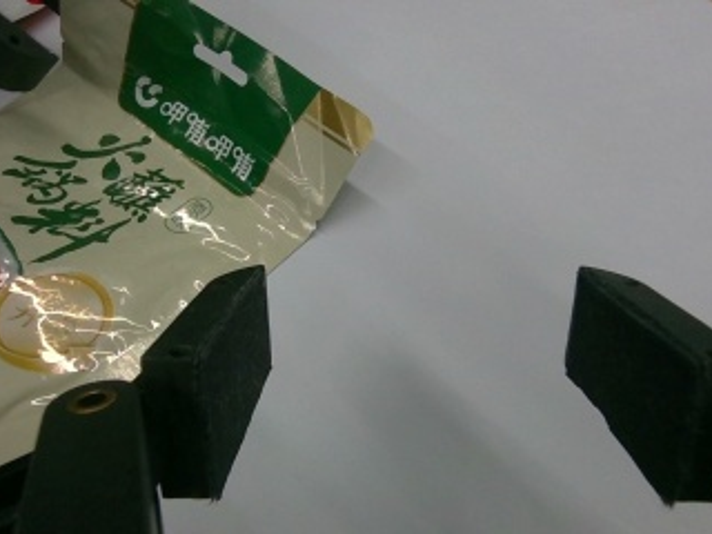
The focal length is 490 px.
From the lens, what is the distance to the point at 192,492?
7.0 cm

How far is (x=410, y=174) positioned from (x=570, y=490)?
121mm

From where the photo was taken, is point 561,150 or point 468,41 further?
point 468,41

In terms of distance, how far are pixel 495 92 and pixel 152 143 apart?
0.151 metres

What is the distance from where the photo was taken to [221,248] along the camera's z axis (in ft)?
0.533

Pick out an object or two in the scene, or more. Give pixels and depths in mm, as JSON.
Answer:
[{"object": "packet", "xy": [74, 268], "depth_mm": 145}]

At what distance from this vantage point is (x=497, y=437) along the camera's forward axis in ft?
0.447

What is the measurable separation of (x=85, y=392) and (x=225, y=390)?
0.061 ft

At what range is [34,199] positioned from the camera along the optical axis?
15.6cm

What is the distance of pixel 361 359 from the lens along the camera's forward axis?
0.480 feet

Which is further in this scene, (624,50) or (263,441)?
(624,50)

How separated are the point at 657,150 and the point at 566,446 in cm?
14.9

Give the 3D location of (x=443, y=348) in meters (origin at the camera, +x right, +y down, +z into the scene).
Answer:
(0.028, 0.025, 0.150)

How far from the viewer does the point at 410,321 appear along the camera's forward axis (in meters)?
0.155

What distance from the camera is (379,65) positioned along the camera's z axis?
227 mm

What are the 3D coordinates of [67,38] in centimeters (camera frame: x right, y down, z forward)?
(-11.4, -9.0, 19.5)

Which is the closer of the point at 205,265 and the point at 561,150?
the point at 205,265

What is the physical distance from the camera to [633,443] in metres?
0.079
